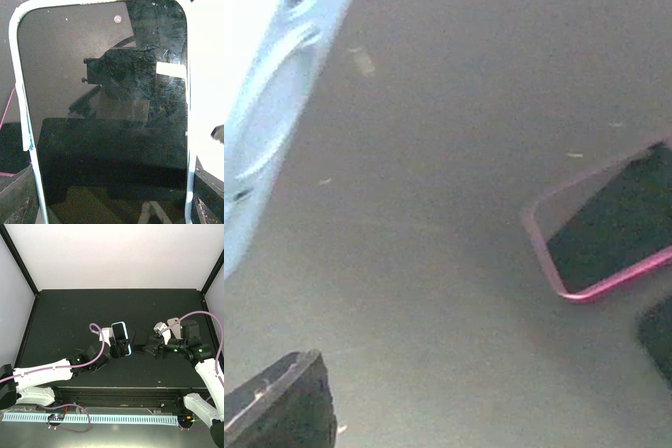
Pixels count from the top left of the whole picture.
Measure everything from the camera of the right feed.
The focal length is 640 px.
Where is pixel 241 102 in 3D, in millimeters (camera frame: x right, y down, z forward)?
(-54, -32, 173)

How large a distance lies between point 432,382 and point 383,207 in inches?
4.94

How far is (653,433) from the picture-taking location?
29.0cm

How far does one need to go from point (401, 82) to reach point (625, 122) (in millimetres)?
181

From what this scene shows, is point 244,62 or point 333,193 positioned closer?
point 244,62

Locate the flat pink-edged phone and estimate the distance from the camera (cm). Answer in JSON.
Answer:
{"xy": [669, 197], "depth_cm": 34.2}

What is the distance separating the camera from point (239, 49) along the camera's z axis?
164mm

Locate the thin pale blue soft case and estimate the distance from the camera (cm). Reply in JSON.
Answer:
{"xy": [238, 119], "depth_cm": 17.5}

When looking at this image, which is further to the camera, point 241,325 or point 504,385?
point 241,325

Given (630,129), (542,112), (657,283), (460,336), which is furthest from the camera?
(542,112)

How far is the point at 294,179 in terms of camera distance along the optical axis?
0.470m

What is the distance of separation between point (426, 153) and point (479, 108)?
0.049 metres

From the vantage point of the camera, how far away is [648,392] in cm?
29.9

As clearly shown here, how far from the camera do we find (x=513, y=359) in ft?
1.101

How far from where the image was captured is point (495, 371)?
0.336 metres

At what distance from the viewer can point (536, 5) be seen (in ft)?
1.544

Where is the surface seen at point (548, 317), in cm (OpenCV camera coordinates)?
(5.3, 4.9, 33.9)

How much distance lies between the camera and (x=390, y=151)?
0.447m

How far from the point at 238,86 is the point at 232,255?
0.221 ft
